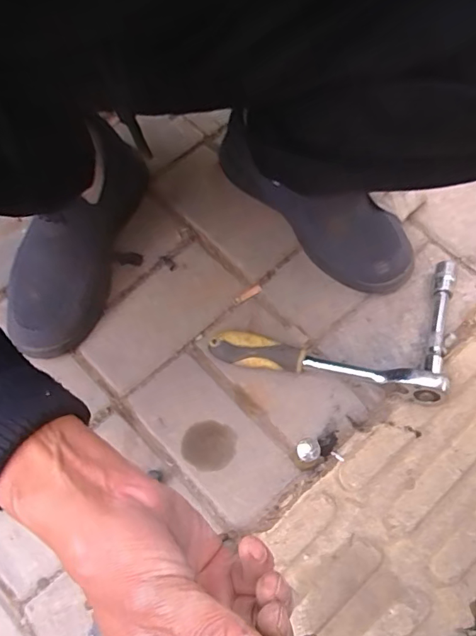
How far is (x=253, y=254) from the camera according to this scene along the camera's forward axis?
0.610 m

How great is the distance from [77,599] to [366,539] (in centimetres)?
28.9

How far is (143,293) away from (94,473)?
36.7cm

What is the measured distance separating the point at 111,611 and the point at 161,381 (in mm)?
342

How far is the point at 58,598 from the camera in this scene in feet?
1.421

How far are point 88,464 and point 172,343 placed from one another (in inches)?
12.33

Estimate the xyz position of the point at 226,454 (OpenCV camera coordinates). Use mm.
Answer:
(-11, 147, 486)

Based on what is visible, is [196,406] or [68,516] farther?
[196,406]

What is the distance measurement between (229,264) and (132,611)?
451mm

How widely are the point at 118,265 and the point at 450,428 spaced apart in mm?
429

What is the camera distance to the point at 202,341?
55.7 cm

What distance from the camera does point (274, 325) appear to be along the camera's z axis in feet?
1.824

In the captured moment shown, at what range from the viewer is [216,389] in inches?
20.72

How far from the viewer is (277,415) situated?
506 millimetres

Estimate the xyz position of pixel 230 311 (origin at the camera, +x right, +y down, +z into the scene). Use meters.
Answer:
(-0.007, -0.001, 0.572)

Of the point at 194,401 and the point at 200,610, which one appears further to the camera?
the point at 194,401

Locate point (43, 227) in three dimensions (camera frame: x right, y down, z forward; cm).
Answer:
(-20.2, -8.6, 55.5)

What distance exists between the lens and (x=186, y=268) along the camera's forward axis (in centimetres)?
60.1

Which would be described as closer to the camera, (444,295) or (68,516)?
(68,516)

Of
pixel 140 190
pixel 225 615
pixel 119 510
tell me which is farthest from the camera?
pixel 140 190

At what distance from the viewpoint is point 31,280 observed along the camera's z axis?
21.58 inches

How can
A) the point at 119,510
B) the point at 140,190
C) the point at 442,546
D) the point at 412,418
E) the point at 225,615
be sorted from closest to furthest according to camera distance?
the point at 225,615 → the point at 119,510 → the point at 442,546 → the point at 412,418 → the point at 140,190

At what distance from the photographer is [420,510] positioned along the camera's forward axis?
17.29 inches
